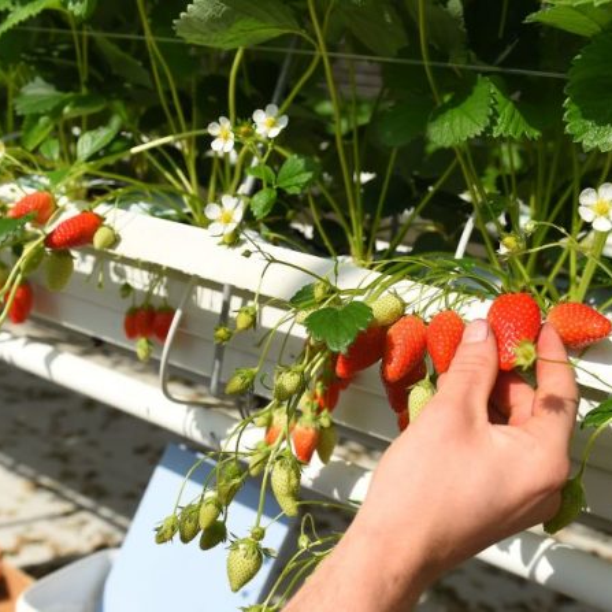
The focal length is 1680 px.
* **gripper opening for the ripe red strawberry at [514, 325]:** 26 millimeters.
* **longest side of the ripe red strawberry at [514, 325]:** 40 millimeters.
* **the ripe red strawberry at [514, 325] range from camera:** 867 millimeters.
